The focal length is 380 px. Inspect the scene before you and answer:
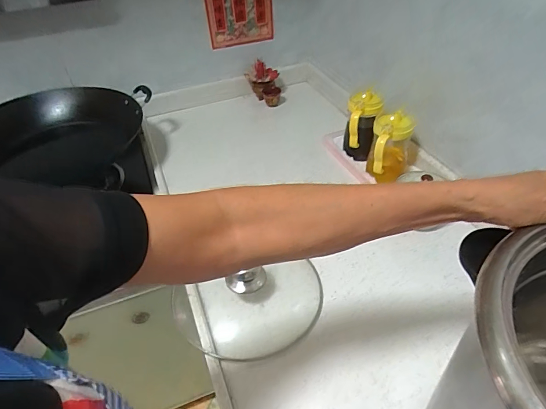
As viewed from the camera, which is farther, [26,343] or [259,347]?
[259,347]

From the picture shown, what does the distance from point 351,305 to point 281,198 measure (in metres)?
0.385

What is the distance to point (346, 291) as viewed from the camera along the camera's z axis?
0.655m

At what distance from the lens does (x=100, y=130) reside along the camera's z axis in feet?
3.193

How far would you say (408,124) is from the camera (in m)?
0.778

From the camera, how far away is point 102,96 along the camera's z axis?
40.80 inches

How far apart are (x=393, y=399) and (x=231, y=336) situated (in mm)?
253

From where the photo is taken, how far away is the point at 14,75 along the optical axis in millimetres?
1023

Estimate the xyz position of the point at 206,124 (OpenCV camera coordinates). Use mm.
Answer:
(-219, -265, 1255)

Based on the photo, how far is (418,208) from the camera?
31.6cm

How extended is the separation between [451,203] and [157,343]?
1168 mm

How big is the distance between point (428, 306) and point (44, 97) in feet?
3.493

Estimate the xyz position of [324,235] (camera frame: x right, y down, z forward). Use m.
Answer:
(0.042, 0.025, 0.311)

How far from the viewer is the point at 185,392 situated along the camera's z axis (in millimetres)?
1252

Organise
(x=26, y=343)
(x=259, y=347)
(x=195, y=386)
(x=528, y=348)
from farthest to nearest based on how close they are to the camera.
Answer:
(x=195, y=386), (x=259, y=347), (x=528, y=348), (x=26, y=343)

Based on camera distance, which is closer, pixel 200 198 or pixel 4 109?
pixel 200 198

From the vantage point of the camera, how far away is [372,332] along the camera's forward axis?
596 millimetres

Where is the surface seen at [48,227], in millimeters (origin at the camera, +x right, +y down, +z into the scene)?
(-130, 13, 221)

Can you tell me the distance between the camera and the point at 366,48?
1179 millimetres

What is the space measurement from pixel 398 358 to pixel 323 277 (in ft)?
0.596

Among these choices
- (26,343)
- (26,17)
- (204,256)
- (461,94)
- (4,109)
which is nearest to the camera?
(26,343)

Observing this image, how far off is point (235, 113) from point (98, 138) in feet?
1.440

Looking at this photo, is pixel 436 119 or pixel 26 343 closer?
pixel 26 343
